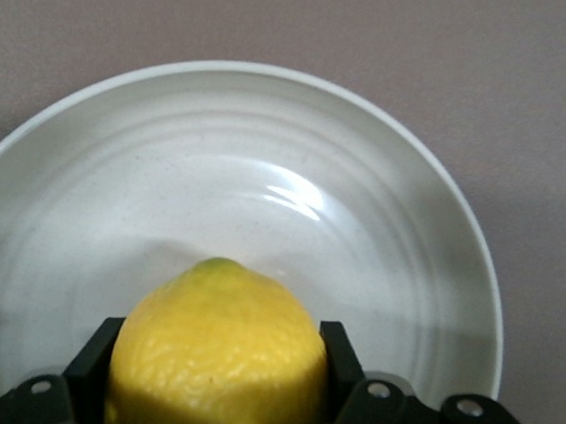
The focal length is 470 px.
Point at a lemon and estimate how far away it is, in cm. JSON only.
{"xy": [215, 366], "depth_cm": 11.0}
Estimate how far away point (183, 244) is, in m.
0.16
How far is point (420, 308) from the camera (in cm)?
16.8
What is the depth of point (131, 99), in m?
0.14
